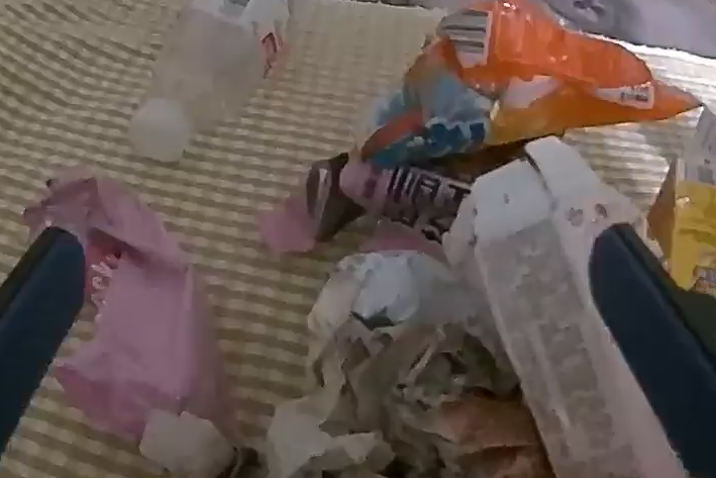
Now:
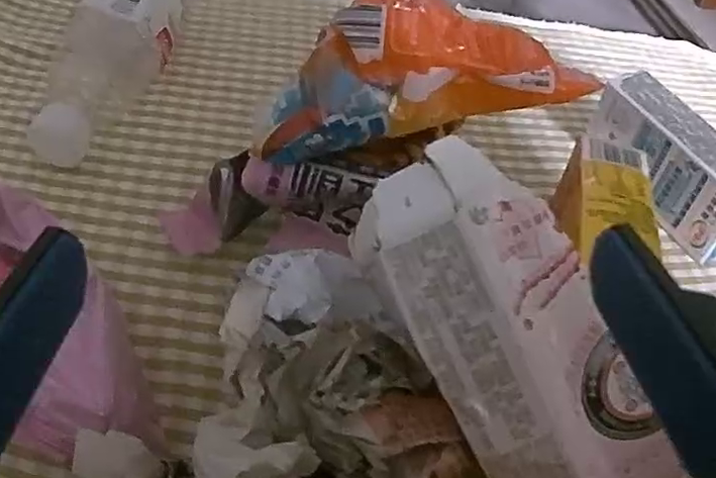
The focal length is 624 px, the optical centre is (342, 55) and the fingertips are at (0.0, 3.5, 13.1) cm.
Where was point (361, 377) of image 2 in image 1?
[444, 374]
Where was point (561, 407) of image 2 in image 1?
[641, 418]
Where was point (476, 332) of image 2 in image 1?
[563, 335]
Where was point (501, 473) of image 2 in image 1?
out of view
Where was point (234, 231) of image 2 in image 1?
[328, 233]
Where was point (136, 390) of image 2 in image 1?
[215, 380]
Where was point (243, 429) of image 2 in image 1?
[321, 416]
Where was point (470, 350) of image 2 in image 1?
[556, 352]
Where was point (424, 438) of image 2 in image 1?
[501, 440]
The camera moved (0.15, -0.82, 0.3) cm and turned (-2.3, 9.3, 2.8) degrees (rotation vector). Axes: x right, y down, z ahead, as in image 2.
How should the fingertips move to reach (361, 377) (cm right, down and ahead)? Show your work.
Same point in image 1: (444, 374)
Lens distortion: noticeable, but triangulation still works here
With the camera's turn undone = (444, 374) rotated by (2.3, -9.3, -2.8) degrees = (355, 336)
Parallax in y = 336 − 377 = -41 px
Pixels from centre = 336 − 55 = 281 px
Depth = (focal length × move down − pixels from centre × move ahead) / parallax = (624 × (-0.82) − 281 × 0.3) / (-41) = (-511.68 − 84.3) / (-41) = -595.98 / (-41) = 14.5 cm
Right of the camera ≈ 0.5 cm
Down from the camera ≈ 8.3 cm
From the fingertips = (right, down, depth) − fingertips = (0.5, 8.3, 14.5) − (0.0, 3.5, 13.1) = (0.5, 4.8, 1.4) cm
Between the fingers? no
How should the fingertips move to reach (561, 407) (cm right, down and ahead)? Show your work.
Same point in image 1: (641, 418)
Lens distortion: too large to triangulate
Depth ≈ 13.2 cm
Right of the camera ≈ 5.5 cm
Down from the camera ≈ 8.9 cm
From the fingertips = (right, down, depth) − fingertips = (5.5, 8.9, 13.2) − (0.0, 3.5, 13.1) = (5.5, 5.4, 0.1) cm
Between the fingers? no
